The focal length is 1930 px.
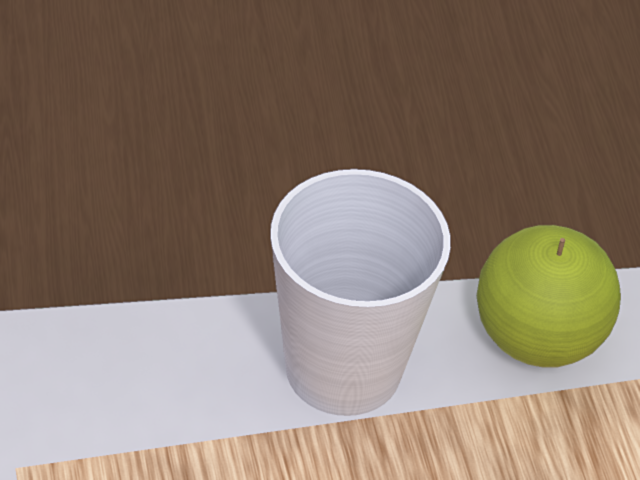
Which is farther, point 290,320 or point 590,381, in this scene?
point 590,381

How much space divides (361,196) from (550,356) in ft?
0.39

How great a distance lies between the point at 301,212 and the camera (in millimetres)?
896

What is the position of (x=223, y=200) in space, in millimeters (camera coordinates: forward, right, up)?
(2128, -106, 43)

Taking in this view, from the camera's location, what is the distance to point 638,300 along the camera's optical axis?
0.99 metres

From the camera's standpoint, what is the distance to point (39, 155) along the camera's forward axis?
215.2 cm

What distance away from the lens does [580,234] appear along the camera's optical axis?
0.94 metres

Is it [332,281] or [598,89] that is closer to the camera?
[332,281]

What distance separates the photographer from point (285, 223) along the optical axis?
2.905 ft

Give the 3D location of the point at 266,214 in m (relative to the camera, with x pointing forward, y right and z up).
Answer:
(2.119, -0.059, 0.028)

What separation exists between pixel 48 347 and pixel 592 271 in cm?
26.6

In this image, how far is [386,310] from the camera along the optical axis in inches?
33.49

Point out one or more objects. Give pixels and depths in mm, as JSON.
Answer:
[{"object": "cup", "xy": [354, 260], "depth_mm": 932}]

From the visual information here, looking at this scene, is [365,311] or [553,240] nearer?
[365,311]

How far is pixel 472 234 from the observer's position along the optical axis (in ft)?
6.96

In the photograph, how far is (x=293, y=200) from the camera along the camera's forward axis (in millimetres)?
885

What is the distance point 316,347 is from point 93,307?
0.14 m

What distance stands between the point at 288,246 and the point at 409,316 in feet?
0.23
